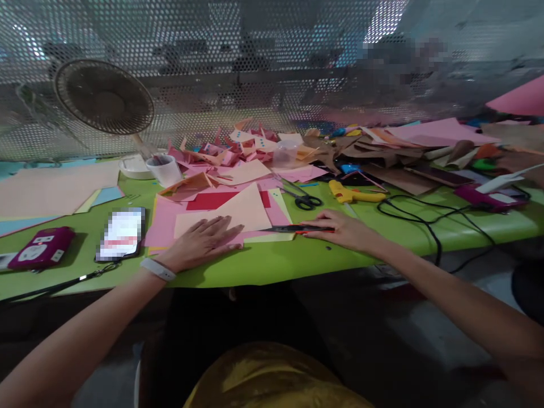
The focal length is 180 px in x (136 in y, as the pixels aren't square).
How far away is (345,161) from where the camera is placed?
0.619m

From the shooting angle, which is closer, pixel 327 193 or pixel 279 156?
pixel 327 193

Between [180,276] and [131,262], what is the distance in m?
0.110

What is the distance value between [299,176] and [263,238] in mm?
292

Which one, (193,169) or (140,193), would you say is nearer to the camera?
(140,193)

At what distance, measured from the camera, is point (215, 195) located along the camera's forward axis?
1.509ft

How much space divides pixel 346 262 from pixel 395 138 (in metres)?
0.673

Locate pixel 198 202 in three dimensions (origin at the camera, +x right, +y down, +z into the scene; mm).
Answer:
(-189, -5, 432)

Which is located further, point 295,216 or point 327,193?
point 327,193

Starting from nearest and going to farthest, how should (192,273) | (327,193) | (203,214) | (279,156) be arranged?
(192,273), (203,214), (327,193), (279,156)

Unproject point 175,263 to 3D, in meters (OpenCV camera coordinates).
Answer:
(-0.156, 0.128, 0.264)

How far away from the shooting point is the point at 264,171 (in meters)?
0.545

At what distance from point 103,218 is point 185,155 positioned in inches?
13.18

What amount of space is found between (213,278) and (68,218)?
41.7 cm

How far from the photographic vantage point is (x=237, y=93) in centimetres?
166.5

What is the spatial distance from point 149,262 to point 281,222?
0.269 meters

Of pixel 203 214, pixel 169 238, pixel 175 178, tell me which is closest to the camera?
pixel 169 238

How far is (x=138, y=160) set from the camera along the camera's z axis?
20.18 inches

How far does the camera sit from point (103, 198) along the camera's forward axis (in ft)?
1.350

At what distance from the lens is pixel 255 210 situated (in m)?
0.423

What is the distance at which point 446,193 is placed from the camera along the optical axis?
1.834ft

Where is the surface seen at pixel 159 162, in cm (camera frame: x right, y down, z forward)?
(-28.7, -14.3, 41.4)

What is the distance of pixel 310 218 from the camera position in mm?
428
